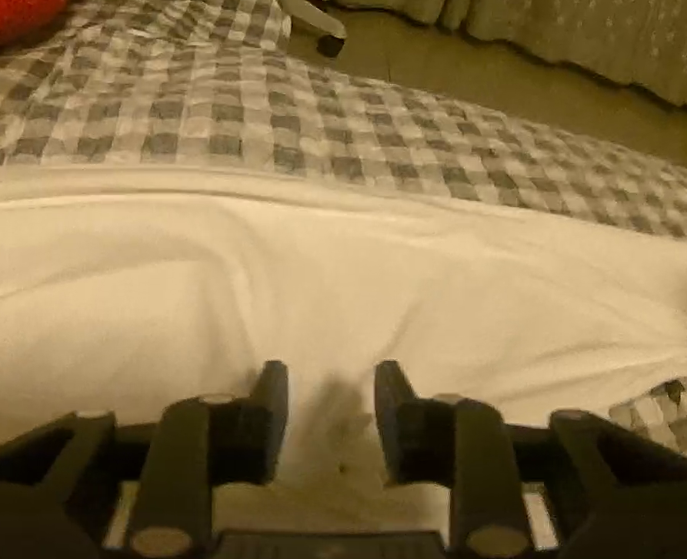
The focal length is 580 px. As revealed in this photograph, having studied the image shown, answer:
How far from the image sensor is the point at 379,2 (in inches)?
65.67

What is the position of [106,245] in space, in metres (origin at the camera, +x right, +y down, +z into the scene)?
(-0.092, -0.012, 0.211)

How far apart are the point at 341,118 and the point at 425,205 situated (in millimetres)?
95

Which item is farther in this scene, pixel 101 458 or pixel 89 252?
pixel 89 252

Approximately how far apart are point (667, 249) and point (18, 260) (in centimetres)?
35.2

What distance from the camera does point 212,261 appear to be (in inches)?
8.60

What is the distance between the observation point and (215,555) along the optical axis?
2.45 inches

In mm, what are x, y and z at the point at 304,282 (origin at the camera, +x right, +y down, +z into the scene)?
(-16, 1, 229)

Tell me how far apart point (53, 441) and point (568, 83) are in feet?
6.405

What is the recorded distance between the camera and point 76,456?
0.267 ft

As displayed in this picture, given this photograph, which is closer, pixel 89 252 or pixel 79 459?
pixel 79 459

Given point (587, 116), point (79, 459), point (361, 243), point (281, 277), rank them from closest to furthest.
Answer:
point (79, 459) → point (281, 277) → point (361, 243) → point (587, 116)

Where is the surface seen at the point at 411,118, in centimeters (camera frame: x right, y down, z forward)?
(4.6, -10.6, 37.4)

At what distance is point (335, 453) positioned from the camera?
18.1 centimetres

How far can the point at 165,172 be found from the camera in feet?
0.820

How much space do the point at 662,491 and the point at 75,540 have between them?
0.261 feet

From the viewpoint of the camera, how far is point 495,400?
0.706ft

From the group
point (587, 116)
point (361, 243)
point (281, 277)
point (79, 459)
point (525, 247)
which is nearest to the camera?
point (79, 459)

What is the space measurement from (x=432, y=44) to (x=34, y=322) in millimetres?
1680

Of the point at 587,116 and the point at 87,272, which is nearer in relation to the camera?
the point at 87,272

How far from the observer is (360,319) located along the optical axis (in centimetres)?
22.6

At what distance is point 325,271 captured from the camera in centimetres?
23.7

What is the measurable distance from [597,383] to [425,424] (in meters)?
0.157
